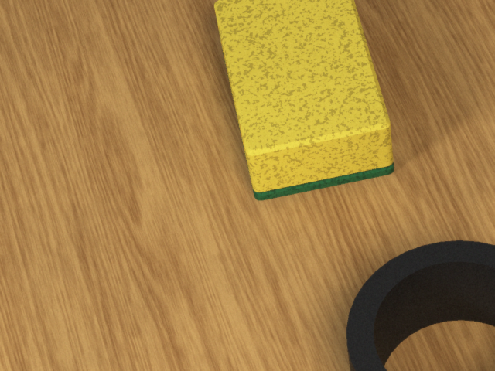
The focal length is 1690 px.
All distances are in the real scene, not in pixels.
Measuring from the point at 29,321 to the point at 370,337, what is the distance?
7.33 inches

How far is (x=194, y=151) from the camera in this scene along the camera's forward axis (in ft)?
2.97

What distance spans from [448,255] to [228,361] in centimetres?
12.0

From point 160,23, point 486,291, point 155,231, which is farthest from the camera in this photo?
point 160,23

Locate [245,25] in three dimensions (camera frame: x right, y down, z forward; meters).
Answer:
(-0.001, -0.085, 0.904)

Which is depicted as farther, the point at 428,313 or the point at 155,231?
the point at 155,231

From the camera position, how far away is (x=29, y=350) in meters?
0.84

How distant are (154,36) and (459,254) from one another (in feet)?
0.86

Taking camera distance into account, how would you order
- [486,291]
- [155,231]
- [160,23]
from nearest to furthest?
1. [486,291]
2. [155,231]
3. [160,23]

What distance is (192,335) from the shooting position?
830 mm

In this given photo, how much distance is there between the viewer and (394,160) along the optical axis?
2.902ft

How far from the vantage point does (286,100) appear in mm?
866

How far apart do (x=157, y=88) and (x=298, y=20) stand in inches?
3.59

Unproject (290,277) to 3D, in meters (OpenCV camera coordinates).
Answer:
(0.021, 0.046, 0.845)

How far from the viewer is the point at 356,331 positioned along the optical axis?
762mm

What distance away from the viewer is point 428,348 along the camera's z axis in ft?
2.65

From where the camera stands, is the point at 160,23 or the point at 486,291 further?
the point at 160,23

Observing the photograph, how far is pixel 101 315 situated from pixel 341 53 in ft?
0.61

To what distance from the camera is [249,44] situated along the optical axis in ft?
2.94

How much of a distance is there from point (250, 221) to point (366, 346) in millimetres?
136

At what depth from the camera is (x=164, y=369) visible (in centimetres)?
81.9

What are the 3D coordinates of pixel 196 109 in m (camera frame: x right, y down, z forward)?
(-0.028, -0.042, 0.924)
